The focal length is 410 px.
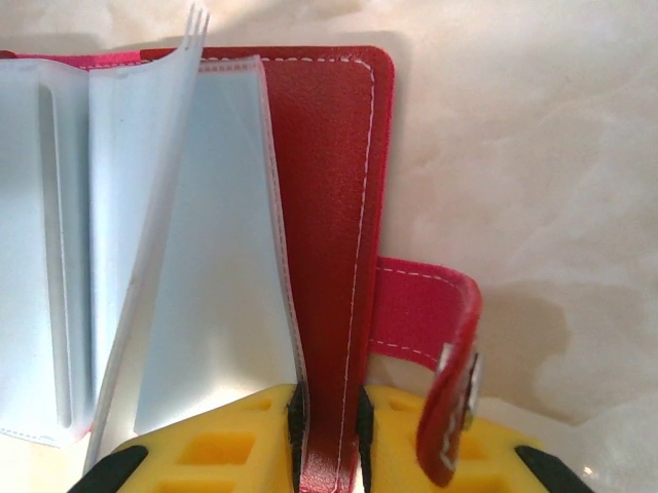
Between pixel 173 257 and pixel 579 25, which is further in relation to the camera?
pixel 173 257

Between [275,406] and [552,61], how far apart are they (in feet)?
0.273

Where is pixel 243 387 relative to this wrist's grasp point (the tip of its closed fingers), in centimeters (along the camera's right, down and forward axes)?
(-2.1, -0.2, 0.4)

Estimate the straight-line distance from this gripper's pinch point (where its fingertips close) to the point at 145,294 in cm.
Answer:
5.1

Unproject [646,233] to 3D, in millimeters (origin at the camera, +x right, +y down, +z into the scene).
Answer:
(57, -3, 72)

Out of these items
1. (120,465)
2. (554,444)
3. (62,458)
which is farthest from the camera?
(62,458)

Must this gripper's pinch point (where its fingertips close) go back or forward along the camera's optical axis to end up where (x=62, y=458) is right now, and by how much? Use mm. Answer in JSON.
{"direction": "forward", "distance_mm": 32}

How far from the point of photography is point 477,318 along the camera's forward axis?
81mm

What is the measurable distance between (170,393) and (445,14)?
0.107 meters

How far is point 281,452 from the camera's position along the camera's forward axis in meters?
0.074

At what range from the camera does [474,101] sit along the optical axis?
0.078 meters

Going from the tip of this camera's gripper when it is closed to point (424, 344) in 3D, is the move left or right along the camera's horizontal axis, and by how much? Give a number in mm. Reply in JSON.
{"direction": "right", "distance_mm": 19}

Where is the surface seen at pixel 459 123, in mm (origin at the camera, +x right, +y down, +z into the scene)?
(26, -25, 80)

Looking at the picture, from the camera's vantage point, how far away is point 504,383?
0.272 ft

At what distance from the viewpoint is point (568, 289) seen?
77 millimetres

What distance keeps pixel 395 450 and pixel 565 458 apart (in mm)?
43

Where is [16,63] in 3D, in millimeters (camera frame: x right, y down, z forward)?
(-69, -41, 88)

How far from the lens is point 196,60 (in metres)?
0.086

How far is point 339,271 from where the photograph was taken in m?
0.088

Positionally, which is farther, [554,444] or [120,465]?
[554,444]

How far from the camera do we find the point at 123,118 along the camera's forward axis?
90 mm

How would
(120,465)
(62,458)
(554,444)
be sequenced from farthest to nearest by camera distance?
(62,458) > (554,444) > (120,465)

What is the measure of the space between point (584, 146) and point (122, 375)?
11.4 cm

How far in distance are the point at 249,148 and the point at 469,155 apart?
0.148 ft

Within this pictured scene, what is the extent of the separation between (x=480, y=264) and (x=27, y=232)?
0.104m

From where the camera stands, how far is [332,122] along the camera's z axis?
0.084m

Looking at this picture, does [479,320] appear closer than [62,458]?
Yes
